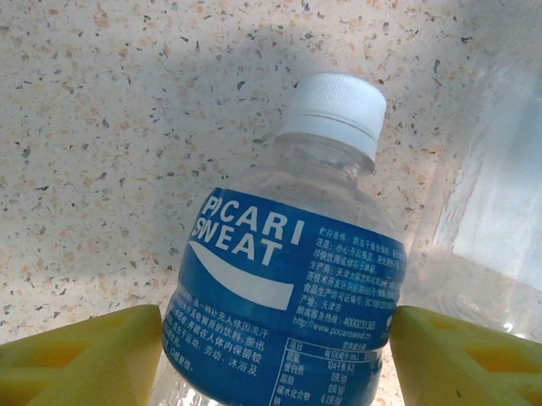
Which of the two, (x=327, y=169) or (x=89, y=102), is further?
(x=89, y=102)

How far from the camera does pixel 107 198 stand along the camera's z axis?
13.3cm

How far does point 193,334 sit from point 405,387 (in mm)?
56

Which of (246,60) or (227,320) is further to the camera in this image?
(246,60)

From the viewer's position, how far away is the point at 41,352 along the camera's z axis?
68 mm

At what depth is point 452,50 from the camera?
144 millimetres

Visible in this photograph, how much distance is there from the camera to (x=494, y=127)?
0.466 feet

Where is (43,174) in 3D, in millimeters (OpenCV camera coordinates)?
(-93, -11, 133)

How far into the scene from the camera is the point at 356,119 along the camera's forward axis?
94 millimetres

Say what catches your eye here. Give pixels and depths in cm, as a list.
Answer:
- bench (127,127): 13.6 cm
- blue-label bottle (289,288): 7.6 cm

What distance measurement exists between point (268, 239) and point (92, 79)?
4.43 inches

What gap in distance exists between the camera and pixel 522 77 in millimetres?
144

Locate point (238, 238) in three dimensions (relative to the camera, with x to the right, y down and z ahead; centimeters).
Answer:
(-0.8, 0.9, 8.0)

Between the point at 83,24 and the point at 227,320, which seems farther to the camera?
the point at 83,24

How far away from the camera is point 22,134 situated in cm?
13.4

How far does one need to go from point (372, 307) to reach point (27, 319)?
0.131 m

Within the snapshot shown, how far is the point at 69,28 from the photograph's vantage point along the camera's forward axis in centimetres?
13.8

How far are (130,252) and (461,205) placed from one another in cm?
13.8
